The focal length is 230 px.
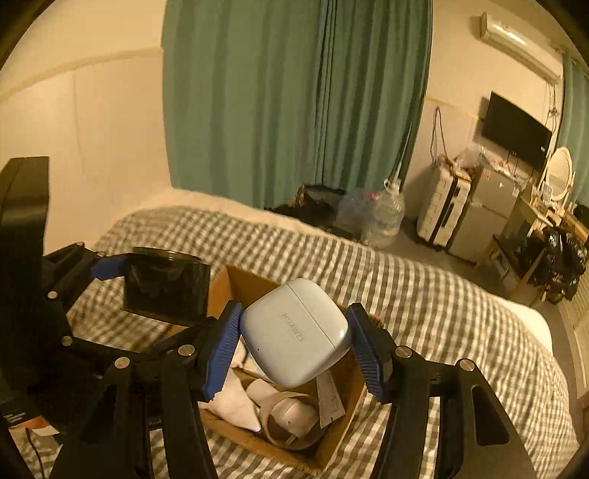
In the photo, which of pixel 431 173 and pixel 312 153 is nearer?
pixel 431 173

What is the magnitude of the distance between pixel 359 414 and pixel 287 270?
25.4 cm

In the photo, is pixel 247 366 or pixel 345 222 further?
pixel 345 222

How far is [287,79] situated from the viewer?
1268mm

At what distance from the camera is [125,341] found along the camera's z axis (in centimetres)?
24.7

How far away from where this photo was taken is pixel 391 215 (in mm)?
1450

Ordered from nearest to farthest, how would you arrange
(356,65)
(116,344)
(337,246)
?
(116,344) < (337,246) < (356,65)

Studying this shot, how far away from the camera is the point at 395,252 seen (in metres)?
1.584

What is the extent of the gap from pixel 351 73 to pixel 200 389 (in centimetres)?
222.0

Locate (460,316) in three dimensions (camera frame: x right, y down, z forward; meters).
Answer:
(0.253, 0.114, 0.269)

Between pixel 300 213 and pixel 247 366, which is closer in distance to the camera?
pixel 247 366

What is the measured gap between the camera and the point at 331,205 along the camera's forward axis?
76.29 inches

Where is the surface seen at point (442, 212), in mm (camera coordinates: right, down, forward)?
(1093, -205, 1447)

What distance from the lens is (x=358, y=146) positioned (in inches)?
76.11

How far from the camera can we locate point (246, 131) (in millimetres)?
1164

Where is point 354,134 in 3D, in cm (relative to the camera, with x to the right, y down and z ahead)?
(54.3, -96.0, 189.3)

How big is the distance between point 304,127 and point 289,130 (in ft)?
1.085

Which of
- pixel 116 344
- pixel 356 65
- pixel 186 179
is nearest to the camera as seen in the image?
pixel 116 344

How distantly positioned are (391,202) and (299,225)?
103.3cm

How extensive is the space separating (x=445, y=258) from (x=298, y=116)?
162.6 cm

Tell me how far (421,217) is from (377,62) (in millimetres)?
1395

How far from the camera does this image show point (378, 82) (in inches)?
60.65

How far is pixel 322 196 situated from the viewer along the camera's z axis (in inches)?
80.66
